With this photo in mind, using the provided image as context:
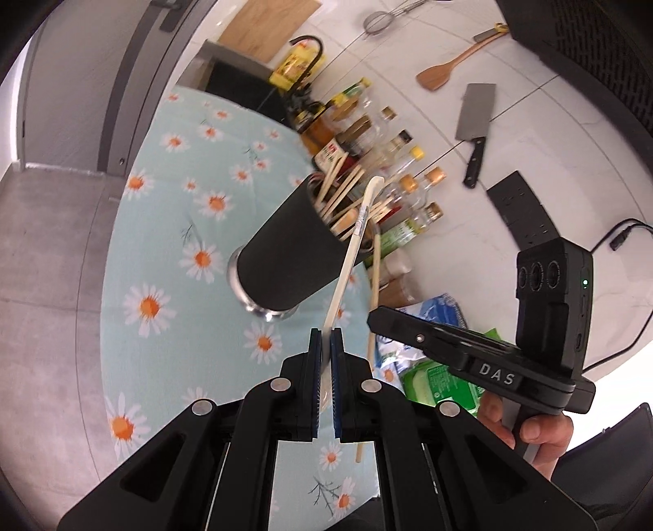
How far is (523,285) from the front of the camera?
16.0 centimetres

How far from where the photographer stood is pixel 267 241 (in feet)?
0.872

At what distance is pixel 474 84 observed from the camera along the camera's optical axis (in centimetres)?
40.9

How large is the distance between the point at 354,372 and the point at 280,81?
3.750 feet

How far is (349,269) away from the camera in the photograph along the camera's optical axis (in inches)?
5.95

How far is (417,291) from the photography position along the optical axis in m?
0.490

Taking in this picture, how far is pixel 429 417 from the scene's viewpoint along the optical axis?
68 mm

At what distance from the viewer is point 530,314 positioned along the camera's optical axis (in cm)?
14.2

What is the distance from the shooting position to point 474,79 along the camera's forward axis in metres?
0.417

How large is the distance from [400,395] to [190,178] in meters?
0.408

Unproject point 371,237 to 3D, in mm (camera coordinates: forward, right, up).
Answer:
(283, 50, 41)

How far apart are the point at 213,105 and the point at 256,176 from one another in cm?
26.8

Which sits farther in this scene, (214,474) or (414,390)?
(414,390)

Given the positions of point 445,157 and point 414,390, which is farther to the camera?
point 445,157

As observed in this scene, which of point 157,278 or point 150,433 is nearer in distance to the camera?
point 150,433

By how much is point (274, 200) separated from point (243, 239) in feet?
0.426

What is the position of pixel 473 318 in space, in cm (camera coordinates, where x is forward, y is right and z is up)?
(42.8, 28.3, -8.8)
